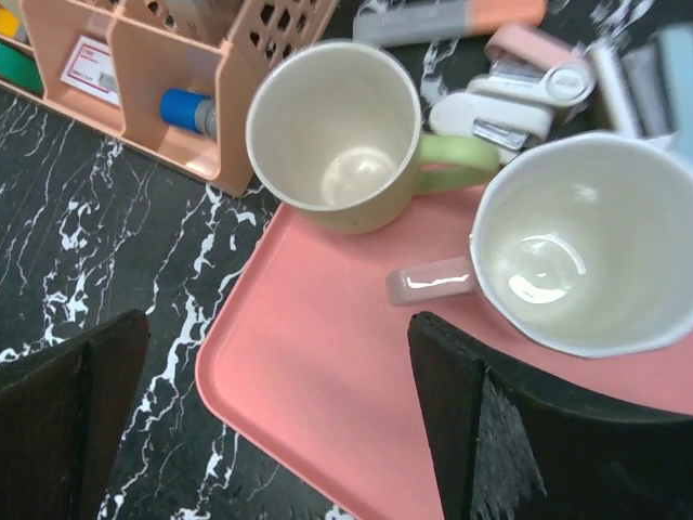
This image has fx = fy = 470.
How far left or right of the fingertips is the pink tray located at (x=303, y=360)? 1.1 cm right
How far does the TCP still need to travel forward to reach the level of the pink tray? Around 6.7 cm
